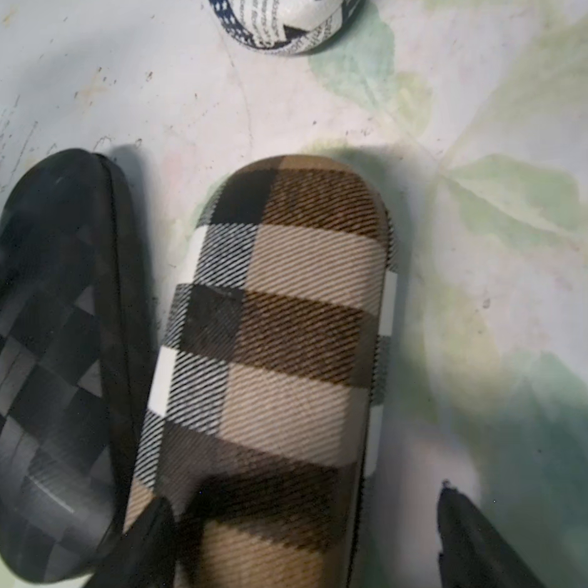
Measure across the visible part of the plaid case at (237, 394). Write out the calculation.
True size ≈ 5.9 cm
Edge pixels: (152, 384), (370, 411)
Apparent size = sqrt((370 - 152)^2 + (411 - 384)^2) = 220 px
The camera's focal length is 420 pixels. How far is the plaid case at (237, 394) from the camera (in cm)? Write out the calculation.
Depth = focal length * true size / apparent size = 420 * 5.9 / 220 = 11.3 cm
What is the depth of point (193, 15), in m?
0.213
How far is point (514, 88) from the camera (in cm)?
12.2
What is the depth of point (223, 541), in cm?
9.4
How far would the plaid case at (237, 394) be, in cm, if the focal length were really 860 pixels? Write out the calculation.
Depth = focal length * true size / apparent size = 860 * 5.9 / 220 = 23.1 cm
